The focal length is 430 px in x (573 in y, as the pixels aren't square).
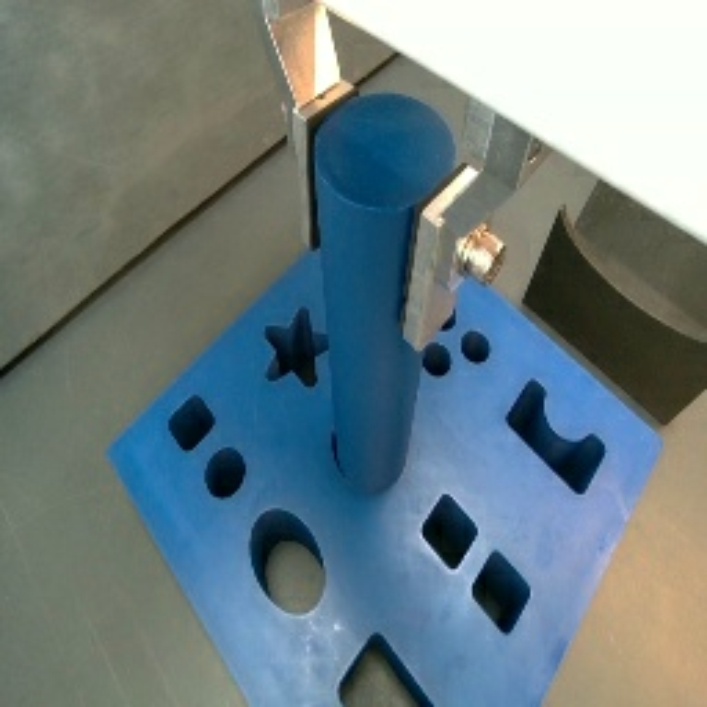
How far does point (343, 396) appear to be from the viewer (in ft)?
0.578

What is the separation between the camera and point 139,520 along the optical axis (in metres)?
0.279

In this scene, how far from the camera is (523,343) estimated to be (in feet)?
0.886

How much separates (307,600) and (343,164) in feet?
0.667

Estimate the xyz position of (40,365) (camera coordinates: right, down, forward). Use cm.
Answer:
(-23.3, 0.5, 32.7)

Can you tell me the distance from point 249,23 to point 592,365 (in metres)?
0.367

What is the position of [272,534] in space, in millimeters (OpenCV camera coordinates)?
(-43, 79, 254)

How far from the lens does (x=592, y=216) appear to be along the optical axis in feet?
1.182

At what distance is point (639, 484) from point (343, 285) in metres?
0.200

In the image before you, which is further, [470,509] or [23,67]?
[23,67]

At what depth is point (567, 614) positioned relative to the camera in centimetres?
20.7

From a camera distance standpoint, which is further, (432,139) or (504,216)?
(504,216)

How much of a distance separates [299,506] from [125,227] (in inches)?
9.60

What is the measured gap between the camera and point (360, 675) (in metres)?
0.233

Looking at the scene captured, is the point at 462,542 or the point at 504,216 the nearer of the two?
the point at 462,542

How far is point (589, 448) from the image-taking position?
251 millimetres

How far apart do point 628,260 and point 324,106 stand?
0.324m

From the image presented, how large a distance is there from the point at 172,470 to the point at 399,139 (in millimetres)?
186

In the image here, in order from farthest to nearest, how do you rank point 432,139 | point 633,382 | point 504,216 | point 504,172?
point 504,216
point 633,382
point 432,139
point 504,172

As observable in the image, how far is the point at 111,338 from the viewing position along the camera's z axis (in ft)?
1.104

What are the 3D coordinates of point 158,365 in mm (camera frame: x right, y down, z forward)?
(-141, 5, 326)

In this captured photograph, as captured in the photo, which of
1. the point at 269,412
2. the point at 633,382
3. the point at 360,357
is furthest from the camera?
the point at 633,382

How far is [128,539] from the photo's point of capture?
10.79 inches
